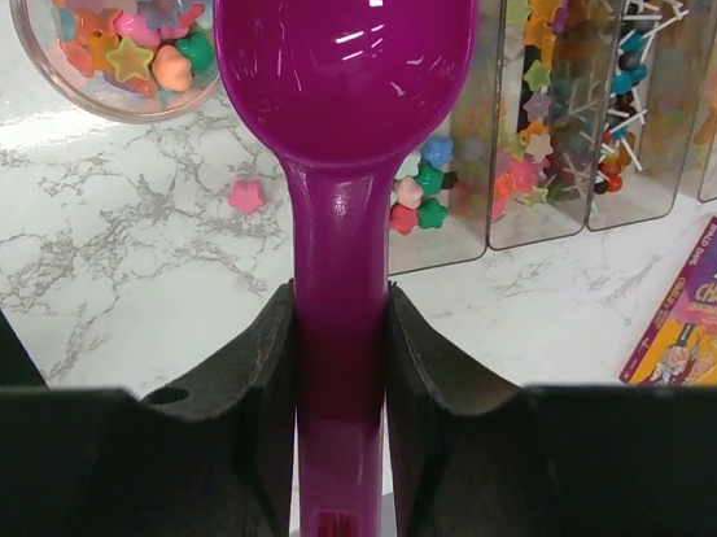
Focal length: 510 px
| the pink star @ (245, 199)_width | 23 mm |
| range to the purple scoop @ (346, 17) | 105 mm |
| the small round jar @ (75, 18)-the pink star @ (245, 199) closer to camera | the small round jar |
